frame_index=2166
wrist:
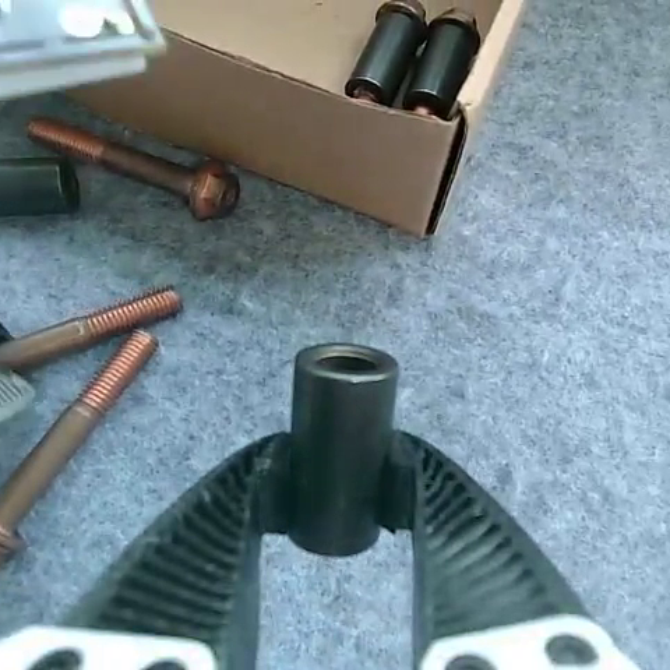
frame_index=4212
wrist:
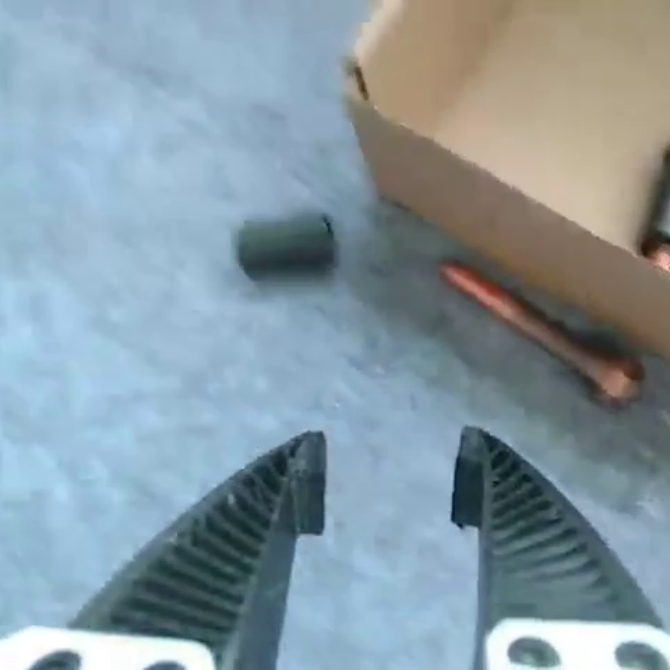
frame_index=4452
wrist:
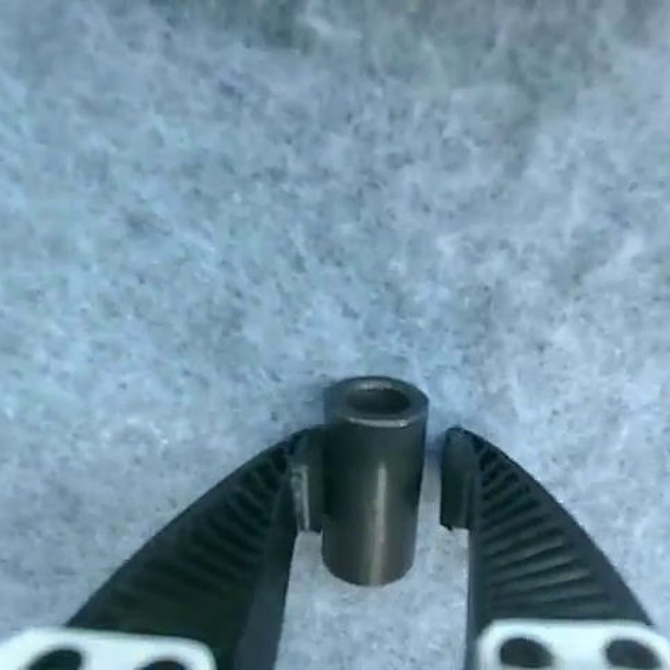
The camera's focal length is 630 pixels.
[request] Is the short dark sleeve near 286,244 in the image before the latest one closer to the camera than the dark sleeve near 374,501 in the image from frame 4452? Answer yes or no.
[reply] No.
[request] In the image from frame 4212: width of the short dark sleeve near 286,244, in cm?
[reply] 2.2 centimeters.
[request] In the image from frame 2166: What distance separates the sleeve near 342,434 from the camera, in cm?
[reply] 11.1 centimeters.
